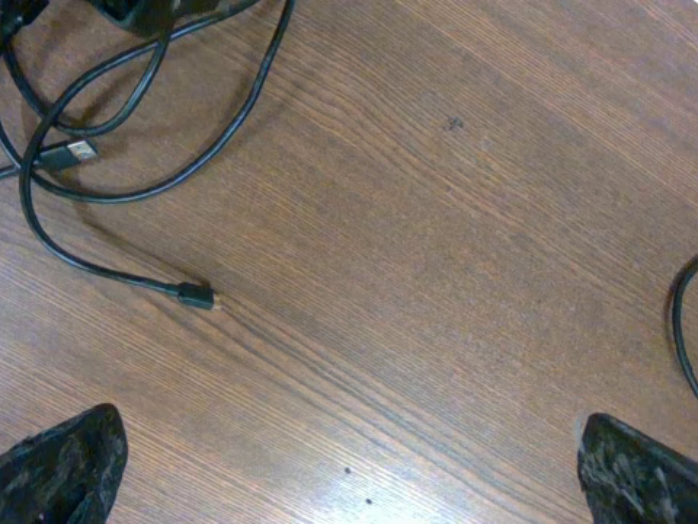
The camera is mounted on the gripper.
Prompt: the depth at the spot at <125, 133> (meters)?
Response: 0.307

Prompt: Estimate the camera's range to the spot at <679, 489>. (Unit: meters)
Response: 0.066

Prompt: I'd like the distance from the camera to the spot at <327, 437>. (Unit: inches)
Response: 12.5

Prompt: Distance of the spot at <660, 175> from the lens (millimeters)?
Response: 362

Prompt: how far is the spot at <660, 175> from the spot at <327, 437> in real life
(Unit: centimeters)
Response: 32.1

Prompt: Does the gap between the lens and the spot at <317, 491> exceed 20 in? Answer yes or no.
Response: No

